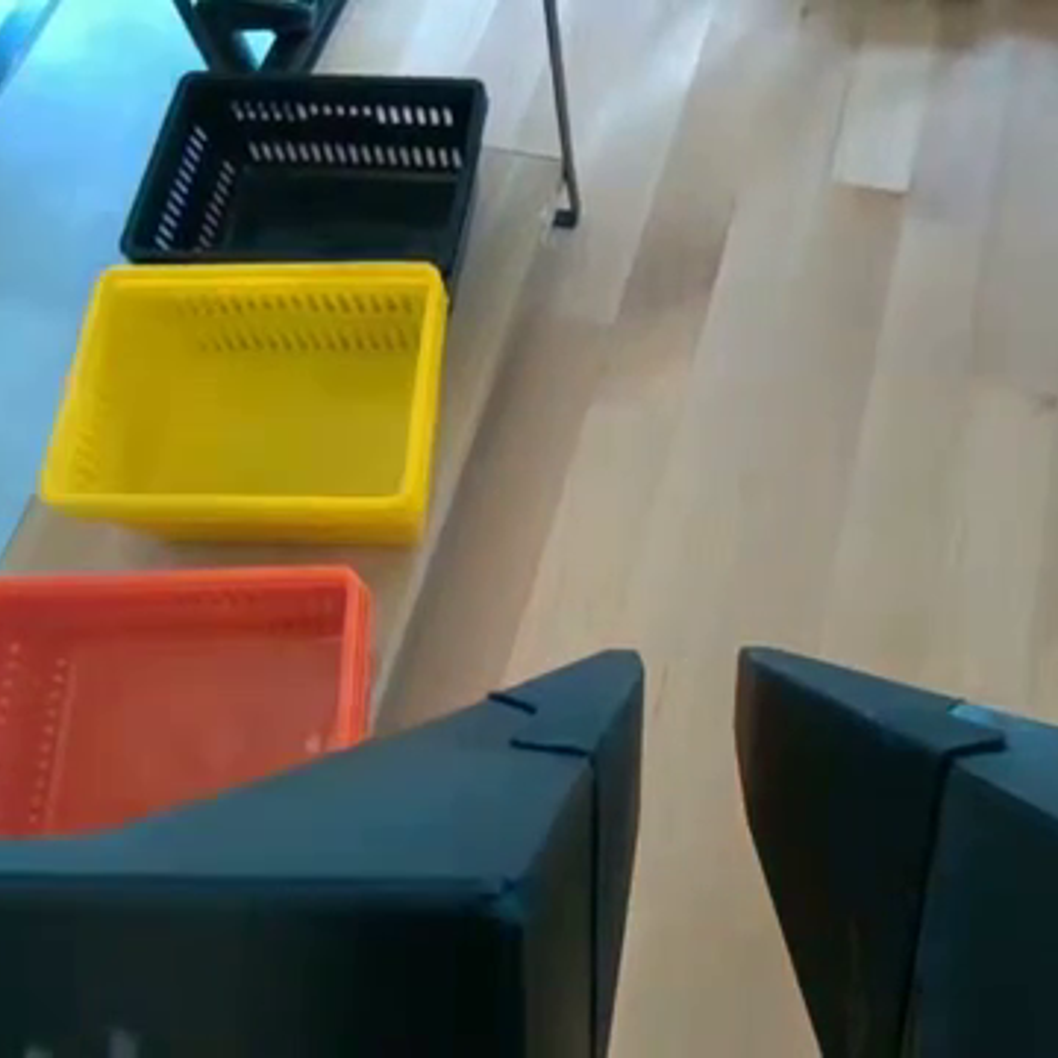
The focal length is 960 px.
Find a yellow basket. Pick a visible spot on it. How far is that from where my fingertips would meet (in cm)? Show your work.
Where the fingertips would meet: at (691, 706), depth ~ 11.0 cm
Yellow basket: at (245, 430), depth ~ 44.5 cm
Forward = object depth - fingertip depth = 44.5 - 11.0 = 33.5 cm
Right of the fingertips ~ -17.8 cm
Down from the fingertips ~ -7.0 cm
Straight-line distance = sqrt(forward**2 + right**2 + down**2) = sqrt(33.5**2 + (-17.8)**2 + (-7.0)**2) = 38.6 cm
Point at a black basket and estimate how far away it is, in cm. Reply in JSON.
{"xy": [310, 166], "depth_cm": 51.2}
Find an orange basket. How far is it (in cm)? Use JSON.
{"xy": [145, 689], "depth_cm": 39.8}
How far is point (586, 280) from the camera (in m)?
0.54
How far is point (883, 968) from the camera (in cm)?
6.5
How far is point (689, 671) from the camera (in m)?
0.45
